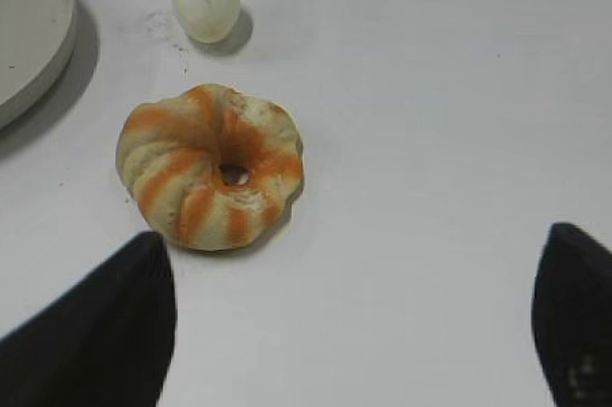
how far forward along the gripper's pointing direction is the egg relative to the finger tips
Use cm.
Approximately 35.8 cm.
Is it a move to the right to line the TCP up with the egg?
no
